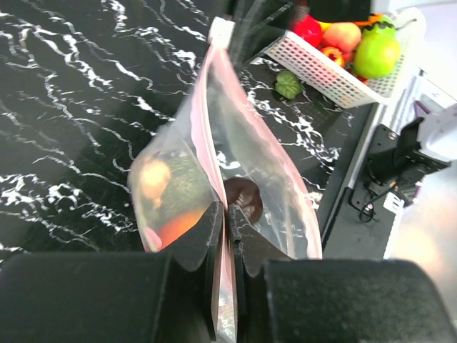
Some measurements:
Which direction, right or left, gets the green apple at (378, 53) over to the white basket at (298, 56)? left
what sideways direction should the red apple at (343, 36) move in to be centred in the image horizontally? left
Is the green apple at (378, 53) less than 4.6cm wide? no
